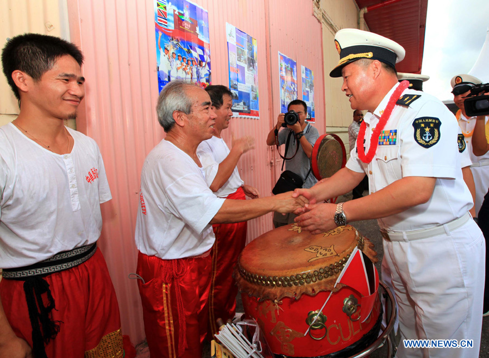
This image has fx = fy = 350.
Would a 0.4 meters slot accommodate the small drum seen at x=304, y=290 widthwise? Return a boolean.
False

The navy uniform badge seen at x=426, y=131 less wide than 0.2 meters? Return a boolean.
True

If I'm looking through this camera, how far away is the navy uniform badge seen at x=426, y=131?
~1.32 meters.

